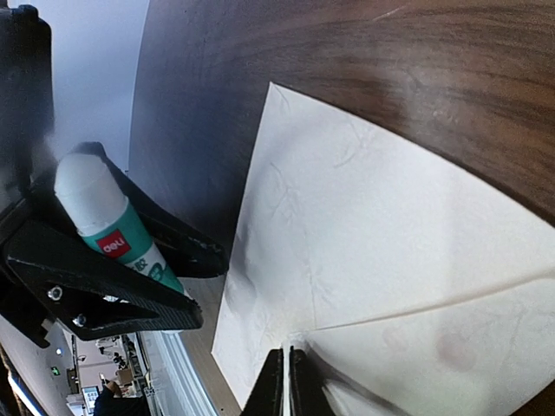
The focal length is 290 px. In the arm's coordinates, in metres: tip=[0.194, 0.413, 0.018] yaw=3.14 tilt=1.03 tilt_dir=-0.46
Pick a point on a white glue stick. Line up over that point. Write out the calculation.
White glue stick: at (107, 221)
Spot straight below the gripper: (297, 359)
Gap right in the image ≈ -0.028 m
Gap up in the image ≈ 0.051 m
Image right, in the arm's axes = (cos(yaw), sin(yaw)) = (cos(3.14), sin(3.14)) = (-1.000, 0.002)
Image up, in the arm's axes = (-sin(yaw), cos(yaw)) = (-0.002, -1.000)
Move = gap right × image right + gap up × image up = -0.028 × (-1.000, 0.002) + 0.051 × (-0.002, -1.000) = (0.028, -0.051) m
New position = tip + move = (0.194, 0.413) + (0.028, -0.051) = (0.222, 0.362) m
Length of the move = √(0.028² + (-0.051)²) = 0.058 m
Already lined up (within 0.02 m)? 0.058 ≥ 0.02, so no
